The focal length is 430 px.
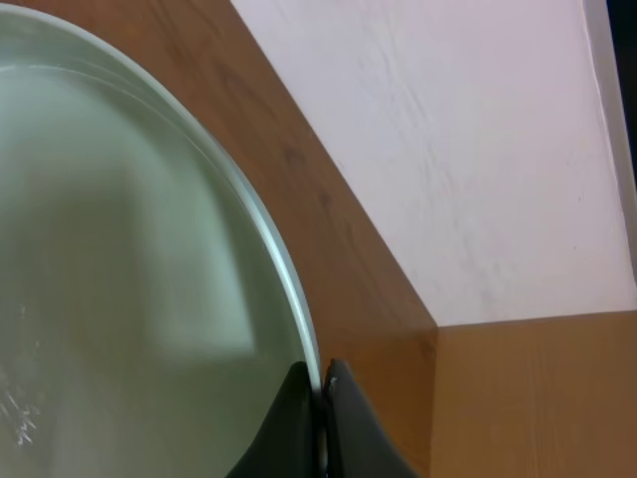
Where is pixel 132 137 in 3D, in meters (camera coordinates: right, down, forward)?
(-0.053, -0.029, 0.121)

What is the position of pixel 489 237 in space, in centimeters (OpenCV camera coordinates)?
(27.8, -0.3, 71.0)

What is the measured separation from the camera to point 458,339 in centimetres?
85.9

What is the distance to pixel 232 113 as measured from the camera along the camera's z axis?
489 mm

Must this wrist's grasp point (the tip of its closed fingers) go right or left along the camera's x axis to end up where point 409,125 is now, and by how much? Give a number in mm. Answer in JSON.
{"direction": "right", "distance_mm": 128}

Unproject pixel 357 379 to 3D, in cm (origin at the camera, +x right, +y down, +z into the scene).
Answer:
(5.4, 19.3, 59.7)

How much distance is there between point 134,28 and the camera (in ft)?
1.285

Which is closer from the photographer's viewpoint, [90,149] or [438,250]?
[90,149]

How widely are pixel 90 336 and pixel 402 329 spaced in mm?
674

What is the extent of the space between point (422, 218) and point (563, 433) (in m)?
0.394

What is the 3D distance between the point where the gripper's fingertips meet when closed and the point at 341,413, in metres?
0.027

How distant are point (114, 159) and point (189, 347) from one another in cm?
6.0

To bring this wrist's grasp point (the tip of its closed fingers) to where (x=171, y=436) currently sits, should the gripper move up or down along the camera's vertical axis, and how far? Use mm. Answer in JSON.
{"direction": "down", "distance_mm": 28}

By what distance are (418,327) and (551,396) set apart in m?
0.240

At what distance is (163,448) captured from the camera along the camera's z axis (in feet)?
0.444

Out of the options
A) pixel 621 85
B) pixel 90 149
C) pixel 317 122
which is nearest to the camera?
pixel 90 149

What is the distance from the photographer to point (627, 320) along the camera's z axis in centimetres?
73.4

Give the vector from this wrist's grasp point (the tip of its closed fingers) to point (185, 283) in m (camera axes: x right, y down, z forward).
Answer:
(-0.037, -0.021, 0.032)

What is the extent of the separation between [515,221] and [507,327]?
0.253 meters

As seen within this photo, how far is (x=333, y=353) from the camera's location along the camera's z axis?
1.833ft

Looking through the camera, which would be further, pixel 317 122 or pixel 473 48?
pixel 317 122

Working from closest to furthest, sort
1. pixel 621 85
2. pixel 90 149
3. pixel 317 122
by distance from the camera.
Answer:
pixel 90 149, pixel 621 85, pixel 317 122

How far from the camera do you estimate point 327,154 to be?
0.661 meters

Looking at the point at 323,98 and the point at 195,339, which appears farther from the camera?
the point at 323,98

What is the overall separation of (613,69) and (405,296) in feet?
1.531

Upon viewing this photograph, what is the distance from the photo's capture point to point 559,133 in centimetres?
56.0

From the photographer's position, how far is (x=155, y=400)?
0.442 feet
